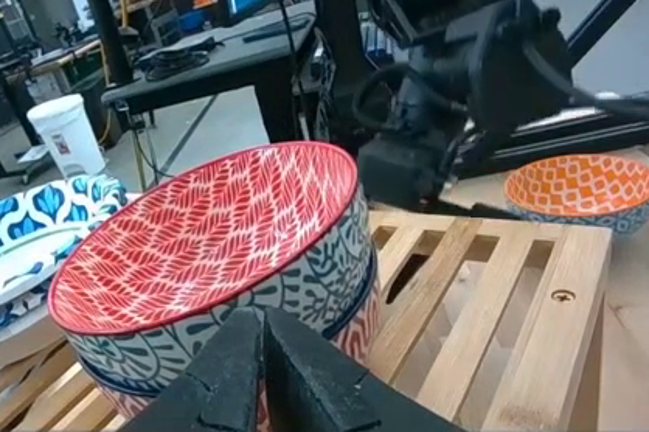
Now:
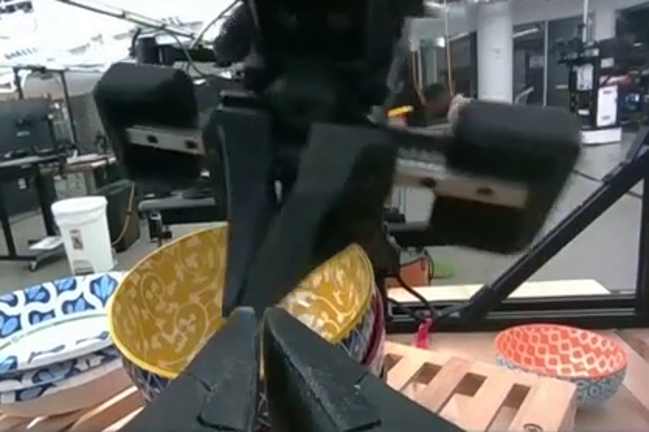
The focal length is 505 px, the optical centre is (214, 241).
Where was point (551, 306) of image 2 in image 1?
[567, 132]
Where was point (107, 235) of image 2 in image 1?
[92, 134]
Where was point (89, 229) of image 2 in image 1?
[71, 131]
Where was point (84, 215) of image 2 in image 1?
[63, 117]
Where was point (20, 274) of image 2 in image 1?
[14, 191]
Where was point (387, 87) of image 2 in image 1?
moved
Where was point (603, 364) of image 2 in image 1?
[629, 191]
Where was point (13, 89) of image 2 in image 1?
out of view
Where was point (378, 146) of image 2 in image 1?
moved
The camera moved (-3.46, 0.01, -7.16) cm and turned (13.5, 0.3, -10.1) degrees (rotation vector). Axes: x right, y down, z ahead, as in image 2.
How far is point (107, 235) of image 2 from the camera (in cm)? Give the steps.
Match in image 1: (92, 134)
Lens distortion: small
With the camera's turn undone = (92, 134) rotated by (-13.5, -0.3, 10.1) degrees = (102, 235)
Parallax in x = 102 - 107 = -5 px, too small to triangulate
Estimated depth ≈ 370.3 cm
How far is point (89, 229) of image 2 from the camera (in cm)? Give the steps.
Match in image 1: (71, 131)
Lens distortion: small
With the camera's turn undone = (71, 131) rotated by (-13.5, -0.3, 10.1) degrees = (83, 228)
Parallax in x = 83 - 89 = -6 px, too small to triangulate
Estimated depth ≈ 368.1 cm
